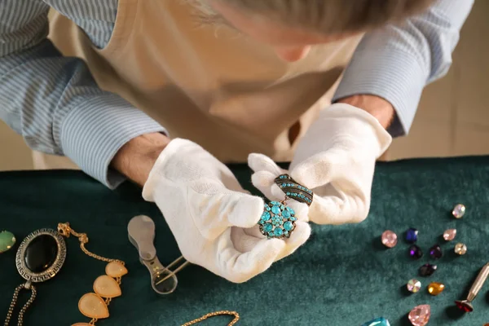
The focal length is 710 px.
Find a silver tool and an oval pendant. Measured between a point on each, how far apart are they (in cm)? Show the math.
Silver tool: at (149, 255), depth ≈ 72.0 cm
Oval pendant: at (41, 255), depth ≈ 71.6 cm
Gap in the image plane ≈ 10.8 cm
Depth gap = 72.0 − 71.6 = 0.4 cm
Distance = √(gap in the image plane² + depth gap²) = √(10.8² + 0.4²) = 10.8 cm
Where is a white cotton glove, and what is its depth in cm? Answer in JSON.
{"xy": [214, 213], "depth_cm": 67.6}
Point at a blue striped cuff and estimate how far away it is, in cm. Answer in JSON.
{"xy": [102, 134], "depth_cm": 74.6}
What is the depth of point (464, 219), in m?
0.784
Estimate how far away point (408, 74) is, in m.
0.814
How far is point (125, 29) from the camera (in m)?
0.725
